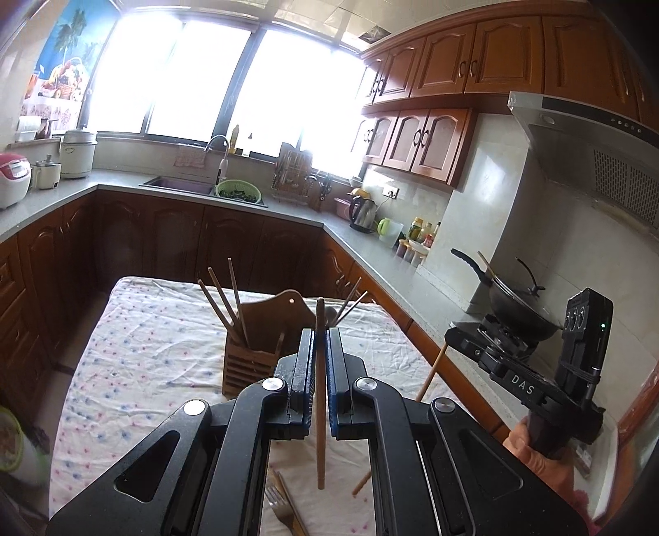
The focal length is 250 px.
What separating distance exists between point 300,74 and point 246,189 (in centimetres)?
116.6

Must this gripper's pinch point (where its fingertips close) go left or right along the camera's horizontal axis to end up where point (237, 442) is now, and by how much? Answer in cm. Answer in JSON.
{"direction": "left", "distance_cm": 2.0}

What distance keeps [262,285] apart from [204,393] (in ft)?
4.18

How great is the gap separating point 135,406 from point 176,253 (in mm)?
1250

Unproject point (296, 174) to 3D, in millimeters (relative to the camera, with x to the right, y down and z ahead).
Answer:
(-145, -688, 1734)

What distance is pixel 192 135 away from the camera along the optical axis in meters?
1.67

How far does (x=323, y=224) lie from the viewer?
1526mm

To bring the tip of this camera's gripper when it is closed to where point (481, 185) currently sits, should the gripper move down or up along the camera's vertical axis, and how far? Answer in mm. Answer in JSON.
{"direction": "up", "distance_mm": 401}

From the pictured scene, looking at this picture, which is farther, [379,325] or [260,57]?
[260,57]

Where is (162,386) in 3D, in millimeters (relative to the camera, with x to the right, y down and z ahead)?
(-246, 185, 320)

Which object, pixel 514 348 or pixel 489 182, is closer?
pixel 514 348

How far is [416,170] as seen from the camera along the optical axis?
1.21 meters

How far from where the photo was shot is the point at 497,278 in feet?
2.25

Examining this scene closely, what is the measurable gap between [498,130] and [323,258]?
3.834 feet

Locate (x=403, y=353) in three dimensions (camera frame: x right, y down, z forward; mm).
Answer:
(229, 220, 621)

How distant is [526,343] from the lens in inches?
23.82

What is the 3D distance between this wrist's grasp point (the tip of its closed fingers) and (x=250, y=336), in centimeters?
27.5

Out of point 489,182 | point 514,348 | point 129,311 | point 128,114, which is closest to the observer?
point 129,311

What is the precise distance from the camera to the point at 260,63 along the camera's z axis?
5.073 feet

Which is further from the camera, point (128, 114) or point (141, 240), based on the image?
point (128, 114)

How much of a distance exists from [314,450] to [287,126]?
7.064 ft

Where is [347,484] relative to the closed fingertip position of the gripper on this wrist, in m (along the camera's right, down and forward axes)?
(0.045, 0.274, 0.138)

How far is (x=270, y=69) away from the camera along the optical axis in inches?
62.88

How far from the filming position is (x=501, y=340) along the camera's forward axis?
2.200 ft

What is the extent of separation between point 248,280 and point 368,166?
5.002 ft

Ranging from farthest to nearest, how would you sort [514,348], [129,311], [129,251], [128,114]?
[128,114]
[129,251]
[514,348]
[129,311]

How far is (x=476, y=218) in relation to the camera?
913mm
